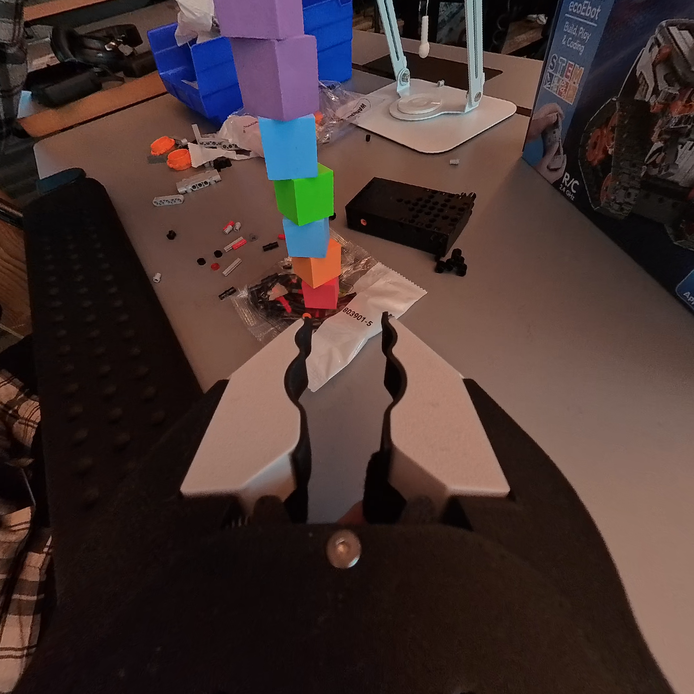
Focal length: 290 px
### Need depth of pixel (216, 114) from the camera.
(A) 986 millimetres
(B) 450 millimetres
B

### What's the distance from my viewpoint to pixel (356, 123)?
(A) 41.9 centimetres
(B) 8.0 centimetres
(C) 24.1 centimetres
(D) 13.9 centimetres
A

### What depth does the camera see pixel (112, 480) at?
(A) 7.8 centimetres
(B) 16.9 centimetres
B

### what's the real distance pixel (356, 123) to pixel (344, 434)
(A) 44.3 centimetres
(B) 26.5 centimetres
A

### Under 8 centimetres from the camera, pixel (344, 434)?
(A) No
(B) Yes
A

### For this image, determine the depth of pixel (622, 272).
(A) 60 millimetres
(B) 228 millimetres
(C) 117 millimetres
B

